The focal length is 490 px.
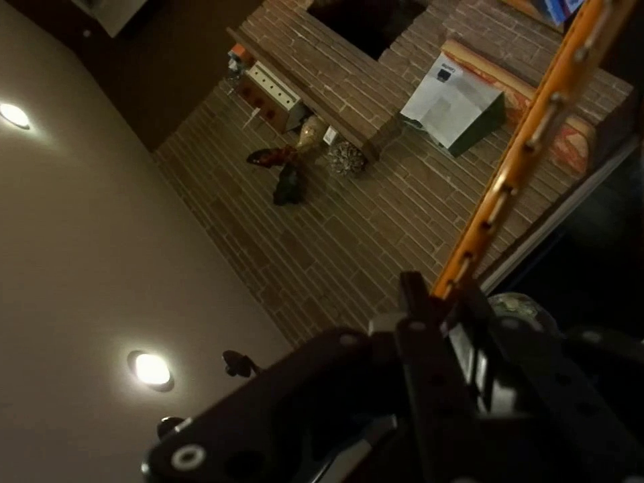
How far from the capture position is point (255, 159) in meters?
3.71

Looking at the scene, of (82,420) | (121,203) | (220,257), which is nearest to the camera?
(82,420)

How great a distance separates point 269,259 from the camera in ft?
11.80

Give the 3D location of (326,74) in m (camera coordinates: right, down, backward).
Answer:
(0.035, -1.214, -3.576)

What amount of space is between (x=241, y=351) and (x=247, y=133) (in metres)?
1.97

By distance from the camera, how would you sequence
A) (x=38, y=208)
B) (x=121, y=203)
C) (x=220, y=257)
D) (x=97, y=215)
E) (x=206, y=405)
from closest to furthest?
(x=206, y=405) < (x=38, y=208) < (x=97, y=215) < (x=121, y=203) < (x=220, y=257)

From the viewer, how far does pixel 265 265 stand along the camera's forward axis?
359.5 cm

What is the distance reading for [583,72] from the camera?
0.326 ft

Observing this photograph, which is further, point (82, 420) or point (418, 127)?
point (418, 127)

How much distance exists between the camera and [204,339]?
239.9cm

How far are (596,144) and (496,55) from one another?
2.518ft

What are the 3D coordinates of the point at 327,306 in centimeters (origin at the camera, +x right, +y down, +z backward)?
(3.7, 43.9, -333.0)

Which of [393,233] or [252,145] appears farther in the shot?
[252,145]

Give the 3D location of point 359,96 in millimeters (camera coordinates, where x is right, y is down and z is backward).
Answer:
(260, -1003, -3389)

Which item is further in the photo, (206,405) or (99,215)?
(99,215)

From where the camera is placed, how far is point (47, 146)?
280.7cm

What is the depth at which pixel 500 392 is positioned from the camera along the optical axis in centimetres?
11.6

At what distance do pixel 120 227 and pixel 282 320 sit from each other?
1261 millimetres

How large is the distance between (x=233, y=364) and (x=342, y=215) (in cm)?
255.8

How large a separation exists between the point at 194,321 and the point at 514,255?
1.89 m

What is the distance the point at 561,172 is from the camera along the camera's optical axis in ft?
9.51

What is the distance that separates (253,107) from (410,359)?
13.254 feet

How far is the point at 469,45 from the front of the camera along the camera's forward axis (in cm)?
291.8
